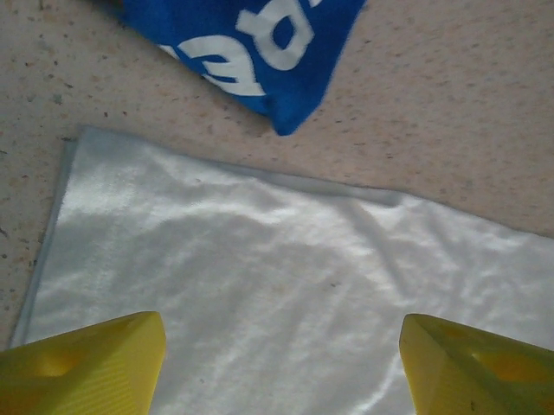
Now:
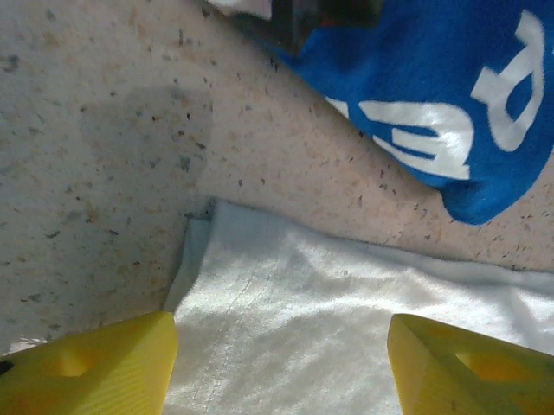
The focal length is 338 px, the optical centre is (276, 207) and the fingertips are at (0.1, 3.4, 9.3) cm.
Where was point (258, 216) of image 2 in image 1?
[118, 135]
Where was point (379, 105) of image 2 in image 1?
[187, 44]
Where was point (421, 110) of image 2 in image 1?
[208, 41]
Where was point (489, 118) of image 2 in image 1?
[257, 45]
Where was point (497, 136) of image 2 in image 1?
[268, 58]
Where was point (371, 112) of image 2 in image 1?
[187, 51]
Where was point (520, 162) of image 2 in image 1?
[296, 78]
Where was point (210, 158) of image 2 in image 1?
[78, 95]
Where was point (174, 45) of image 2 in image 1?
[36, 9]
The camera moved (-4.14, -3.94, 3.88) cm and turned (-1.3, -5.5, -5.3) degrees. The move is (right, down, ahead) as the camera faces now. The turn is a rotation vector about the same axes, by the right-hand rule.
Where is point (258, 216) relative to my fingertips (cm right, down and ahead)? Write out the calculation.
In image 1: (118, 135)
Lens distortion: small
Without the rotation = (118, 135) rotated by (1.3, 5.5, 5.3) degrees = (162, 117)
Disparity in y = 117 - 216 = -99 px
Pixels from centre = 117 - 207 = -90 px
Depth = (focal length * move down - pixels from centre * move ahead) / disparity = (338 * (-3.94) - (-90) * 3.88) / (-99) = (-1331.72 - (-349.2)) / (-99) = -982.52 / (-99) = 9.9 cm
Right of the camera = (x - centre x) * depth / focal length = (258 - 276) * 9.9 / 338 = -0.5 cm
Down from the camera = (y - centre y) * depth / focal length = (216 - 207) * 9.9 / 338 = 0.3 cm
Offset = (right, down, depth) - fingertips = (-0.5, 0.3, 9.9) - (0.1, 3.4, 9.3) = (-0.6, -3.1, 0.6) cm
Is that point where the fingertips would close? no
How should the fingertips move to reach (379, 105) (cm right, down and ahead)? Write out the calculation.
In image 1: (187, 44)
Lens distortion: small
Without the rotation = (187, 44) rotated by (1.3, 5.5, 5.3) degrees = (236, 32)
Disparity in x = 236 - 379 = -143 px
Pixels from centre = 236 - 276 = -40 px
Depth = (focal length * move right - pixels from centre * move ahead) / disparity = (338 * (-4.14) - (-40) * 3.88) / (-143) = (-1399.32 - (-155.2)) / (-143) = -1244.12 / (-143) = 8.7 cm
Right of the camera = (x - centre x) * depth / focal length = (379 - 276) * 8.7 / 338 = 2.7 cm
Down from the camera = (y - centre y) * depth / focal length = (105 - 207) * 8.7 / 338 = -2.6 cm
Offset = (right, down, depth) - fingertips = (2.7, -2.6, 8.7) - (0.1, 3.4, 9.3) = (2.6, -6.0, -0.6) cm
Is that point where the fingertips would close? no
